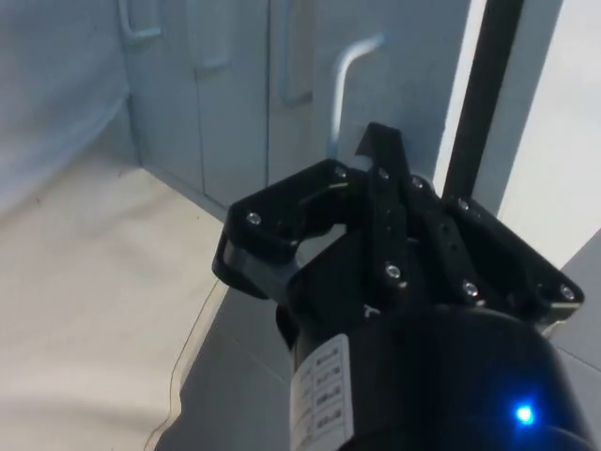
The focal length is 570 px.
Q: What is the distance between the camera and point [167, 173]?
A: 51 centimeters
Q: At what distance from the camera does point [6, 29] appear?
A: 40 centimeters
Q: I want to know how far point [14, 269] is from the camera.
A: 49 centimeters
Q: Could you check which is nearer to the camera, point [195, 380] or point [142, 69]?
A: point [142, 69]
